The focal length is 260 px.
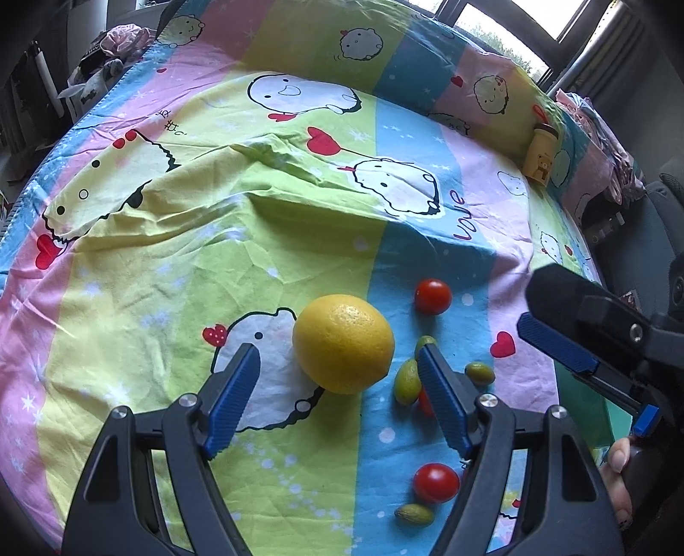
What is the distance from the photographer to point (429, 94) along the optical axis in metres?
0.385

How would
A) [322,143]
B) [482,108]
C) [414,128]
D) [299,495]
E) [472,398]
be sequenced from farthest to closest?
1. [482,108]
2. [414,128]
3. [322,143]
4. [299,495]
5. [472,398]

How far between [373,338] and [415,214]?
13.3 cm

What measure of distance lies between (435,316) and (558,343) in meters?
0.107

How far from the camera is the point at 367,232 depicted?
7.36 inches

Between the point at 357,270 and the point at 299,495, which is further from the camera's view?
the point at 357,270

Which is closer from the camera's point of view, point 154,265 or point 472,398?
point 472,398

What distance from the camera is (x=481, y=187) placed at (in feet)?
1.032

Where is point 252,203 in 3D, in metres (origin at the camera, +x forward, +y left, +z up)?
(0.163, 0.060, 0.051)

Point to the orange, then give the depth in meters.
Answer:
[343, 343], 0.121 meters

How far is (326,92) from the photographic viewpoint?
12.16 inches

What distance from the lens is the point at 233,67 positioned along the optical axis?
28.4cm

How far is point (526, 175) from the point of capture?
0.425m

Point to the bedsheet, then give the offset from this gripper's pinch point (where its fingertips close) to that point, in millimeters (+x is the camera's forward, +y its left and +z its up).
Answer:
(171,278), offset (8, 106, 36)

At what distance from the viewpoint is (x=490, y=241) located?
0.236 metres

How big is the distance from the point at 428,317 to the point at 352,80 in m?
0.421

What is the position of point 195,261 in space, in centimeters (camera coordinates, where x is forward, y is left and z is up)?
(13.9, 8.8, 1.1)

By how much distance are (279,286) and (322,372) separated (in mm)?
62

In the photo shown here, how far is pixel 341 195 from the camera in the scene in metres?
0.192
